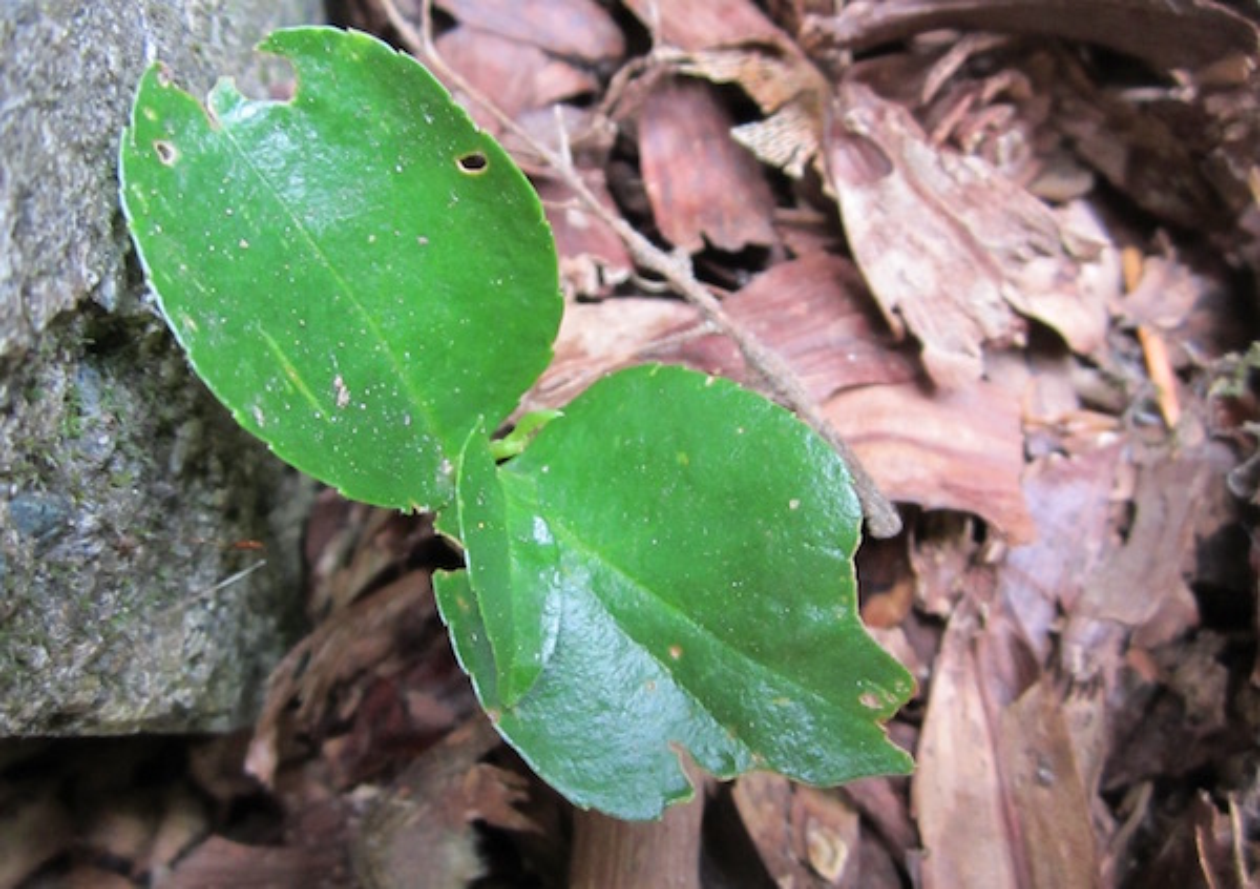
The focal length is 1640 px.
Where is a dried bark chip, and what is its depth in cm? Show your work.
Pixel: (952, 242)
Edges: (828, 125), (1088, 352)
Size in pixels = √((1088 - 828)² + (352 - 125)²) = 345 px
Actual size ≈ 4.4 cm
Depth = focal length × actual size / size in pixels = 1640 × 4.4 / 345 = 20.9 cm
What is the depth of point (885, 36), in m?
0.21
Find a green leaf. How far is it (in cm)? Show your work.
Pixel: (343, 263)
Edges: (158, 70), (469, 427)
Size in pixels = √((469 - 158)² + (427 - 70)²) = 473 px
Actual size ≈ 4.6 cm
Depth = focal length × actual size / size in pixels = 1640 × 4.6 / 473 = 15.9 cm
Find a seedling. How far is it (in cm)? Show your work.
Pixel: (555, 513)
Edges: (158, 66), (845, 778)
Size in pixels = √((845 - 158)² + (778 - 66)²) = 989 px
Actual size ≈ 9.7 cm
Depth = focal length × actual size / size in pixels = 1640 × 9.7 / 989 = 16.1 cm
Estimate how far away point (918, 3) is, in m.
0.21
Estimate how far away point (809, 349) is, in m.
0.20
